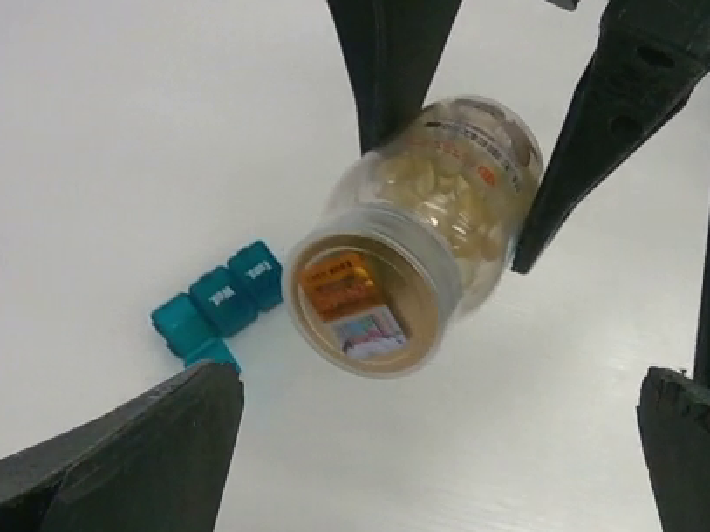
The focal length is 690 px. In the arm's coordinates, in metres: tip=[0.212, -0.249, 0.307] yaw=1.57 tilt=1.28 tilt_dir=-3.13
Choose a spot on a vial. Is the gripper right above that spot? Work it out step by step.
Vial: pixel (410, 245)
Where the gripper would land: (447, 513)
Gap right in the image ≈ -0.006 m
Gap up in the image ≈ 0.031 m
Image right, in the arm's axes = (cos(yaw), sin(yaw)) = (cos(1.57), sin(1.57)) = (0.001, 1.000)
Image up, in the arm's axes = (-sin(yaw), cos(yaw)) = (-1.000, 0.001)
Move = gap right × image right + gap up × image up = -0.006 × (0.001, 1.000) + 0.031 × (-1.000, 0.001) = (-0.031, -0.006) m
Target = tip + move = (0.212, -0.249) + (-0.031, -0.006) = (0.181, -0.255) m
Distance to move = √((-0.031)² + (-0.006)²) = 0.032 m
Lined up (within 0.02 m)? 0.032 ≥ 0.02, so no
